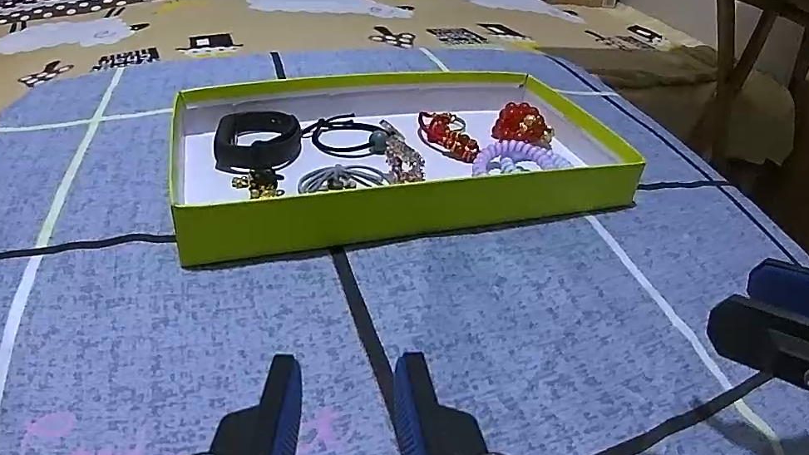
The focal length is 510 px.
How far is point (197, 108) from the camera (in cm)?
33.4
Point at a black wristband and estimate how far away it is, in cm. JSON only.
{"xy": [267, 155], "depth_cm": 29.3}
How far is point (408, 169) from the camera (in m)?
0.308
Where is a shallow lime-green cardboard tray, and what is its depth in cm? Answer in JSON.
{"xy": [239, 229], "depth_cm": 22.5}
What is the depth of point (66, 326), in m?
0.198
